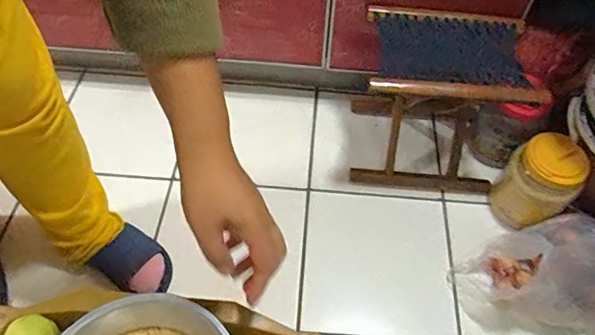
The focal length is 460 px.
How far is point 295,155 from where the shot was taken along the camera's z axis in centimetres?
114.1

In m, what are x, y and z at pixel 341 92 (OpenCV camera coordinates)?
(0.119, -0.201, 1.218)

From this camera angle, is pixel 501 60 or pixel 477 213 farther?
pixel 477 213

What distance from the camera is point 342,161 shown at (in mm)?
1099

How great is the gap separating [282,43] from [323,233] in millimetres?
441

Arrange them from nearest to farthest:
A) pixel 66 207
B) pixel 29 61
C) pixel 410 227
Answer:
1. pixel 29 61
2. pixel 66 207
3. pixel 410 227

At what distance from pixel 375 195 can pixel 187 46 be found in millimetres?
742

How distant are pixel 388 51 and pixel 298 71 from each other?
15.82 inches

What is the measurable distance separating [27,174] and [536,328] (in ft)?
3.109

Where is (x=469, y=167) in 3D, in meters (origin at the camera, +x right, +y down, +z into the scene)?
(0.427, -0.002, 1.122)

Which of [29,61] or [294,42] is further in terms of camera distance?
[294,42]

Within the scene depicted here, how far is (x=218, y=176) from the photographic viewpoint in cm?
39.4

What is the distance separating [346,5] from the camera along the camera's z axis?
0.976 m

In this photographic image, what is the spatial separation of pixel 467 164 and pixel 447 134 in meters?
0.089

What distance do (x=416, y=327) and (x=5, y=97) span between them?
2.601ft

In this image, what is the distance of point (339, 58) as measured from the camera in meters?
1.087

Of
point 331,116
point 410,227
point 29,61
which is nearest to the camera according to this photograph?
point 29,61

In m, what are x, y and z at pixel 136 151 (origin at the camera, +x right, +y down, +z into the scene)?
(-0.420, -0.044, 1.231)

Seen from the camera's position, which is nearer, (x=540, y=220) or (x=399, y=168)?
(x=540, y=220)

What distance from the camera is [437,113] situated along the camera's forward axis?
45.72 inches

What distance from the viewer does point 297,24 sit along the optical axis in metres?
0.992

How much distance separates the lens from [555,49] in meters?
1.012

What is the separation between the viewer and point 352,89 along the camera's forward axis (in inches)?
47.66
